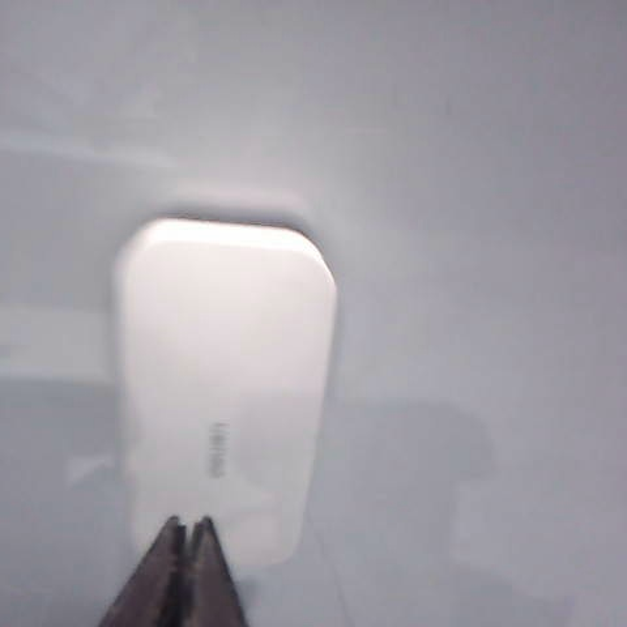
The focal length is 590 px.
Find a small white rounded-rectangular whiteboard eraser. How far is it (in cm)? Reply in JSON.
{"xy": [227, 306], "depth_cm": 17.8}
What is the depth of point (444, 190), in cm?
18.2
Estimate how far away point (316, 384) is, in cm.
19.9
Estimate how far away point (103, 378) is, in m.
0.203
